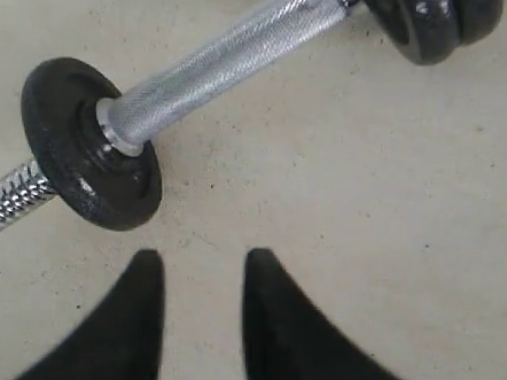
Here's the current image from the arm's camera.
To aim the arm at the dumbbell bar at 228,60, jog it 12mm right and 23mm up.
The forward offset of the dumbbell bar at 228,60 from the gripper's fingertips along the gripper's pointing direction is 118mm.
The left/right displacement of the black plate at 92,145 relative to the tool tip is 47mm left.
Counting only the direction the gripper points, the black plate at 92,145 is ahead of the jaw tips by 130mm.
